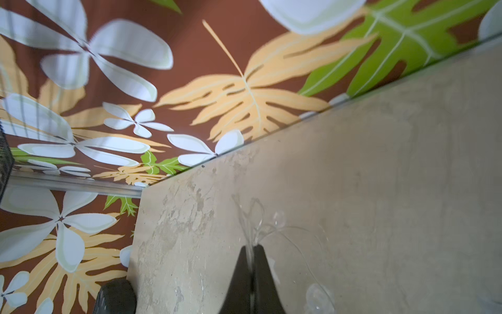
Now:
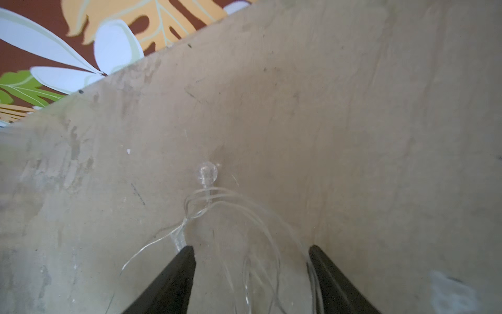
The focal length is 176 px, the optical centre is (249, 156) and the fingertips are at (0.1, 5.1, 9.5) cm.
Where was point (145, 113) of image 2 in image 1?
[251, 182]
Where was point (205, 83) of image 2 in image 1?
[293, 164]
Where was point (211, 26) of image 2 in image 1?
[292, 128]
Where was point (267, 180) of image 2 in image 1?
[345, 229]
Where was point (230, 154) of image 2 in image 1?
[316, 211]
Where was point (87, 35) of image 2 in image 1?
[217, 138]
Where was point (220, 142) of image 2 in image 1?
[308, 202]
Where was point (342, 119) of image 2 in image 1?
[392, 190]
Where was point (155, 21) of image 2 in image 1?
[256, 127]
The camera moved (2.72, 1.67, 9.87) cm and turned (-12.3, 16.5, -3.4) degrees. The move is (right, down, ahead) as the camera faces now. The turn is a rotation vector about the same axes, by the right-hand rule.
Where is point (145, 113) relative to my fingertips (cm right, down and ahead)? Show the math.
Same point in image 1: (251, 182)
Lens distortion: small
With the camera's turn undone = (251, 182) rotated by (12.3, -16.5, 3.4) degrees = (199, 143)
Disparity in x = 199 - 145 = 54 px
Pixels from centre = 199 - 249 = -50 px
Depth = (focal length * move right - pixels from centre * move ahead) / disparity = (176 * 2.72 - (-50) * 9.87) / 54 = (478.72 - (-493.5)) / 54 = 972.22 / 54 = 18.0 cm
Right of the camera ~ -10.7 cm
Down from the camera ~ -4.1 cm
Offset = (right, down, depth) - fingertips = (-10.7, -4.1, 18.0) - (0.1, 5.1, 9.5) = (-10.8, -9.2, 8.5) cm
Would closing now pinch that exact spot? no
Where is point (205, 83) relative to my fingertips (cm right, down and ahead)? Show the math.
Same point in image 1: (293, 164)
Lens distortion: small, but non-square pixels can throw off triangulation
Depth by eye ~ 15.4 cm
Right of the camera ~ -3.9 cm
Down from the camera ~ -6.0 cm
Offset = (right, down, depth) - fingertips = (-3.9, -6.0, 15.4) - (0.1, 5.1, 9.5) = (-4.0, -11.1, 5.9) cm
Would closing now pinch that exact spot? no
